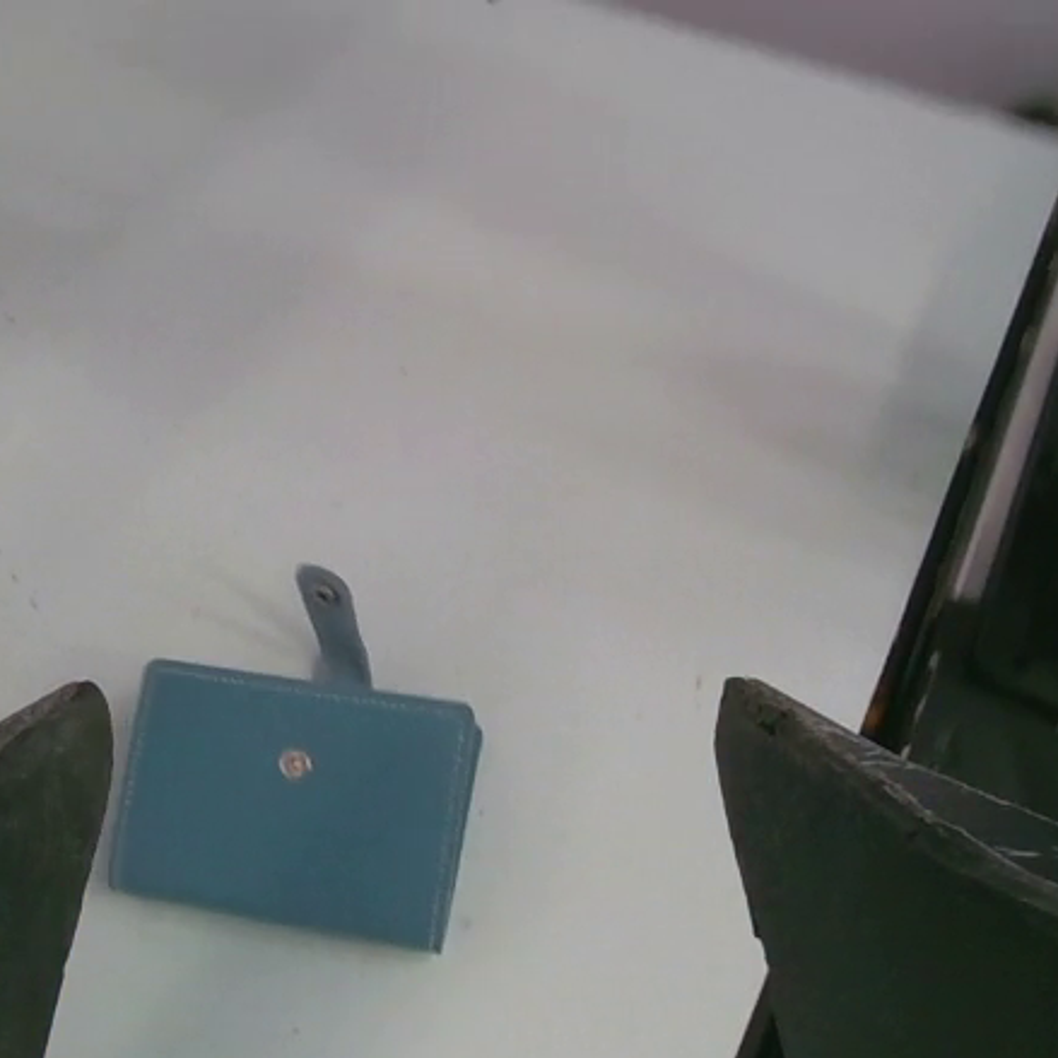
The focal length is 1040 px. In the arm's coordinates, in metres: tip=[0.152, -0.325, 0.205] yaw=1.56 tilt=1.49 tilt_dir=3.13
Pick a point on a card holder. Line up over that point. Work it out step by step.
Card holder: pixel (292, 803)
Going straight down, the gripper lands at: (410, 1012)
Error right in the image: about -0.036 m
Error up in the image: about 0.052 m
Image right, in the arm's axes = (cos(yaw), sin(yaw)) = (cos(1.56), sin(1.56)) = (0.011, 1.000)
Image up, in the arm's axes = (-sin(yaw), cos(yaw)) = (-1.000, 0.011)
Move = error right * image right + error up * image up = -0.036 * (0.011, 1.000) + 0.052 * (-1.000, 0.011) = (-0.052, -0.035) m
Goal = tip + move = (0.152, -0.325) + (-0.052, -0.035) = (0.100, -0.360) m
Distance to move = sqrt((-0.052)^2 + (-0.035)^2) = 0.063 m
Lined up before the move (within 0.02 m)? 0.063 >= 0.02, so no
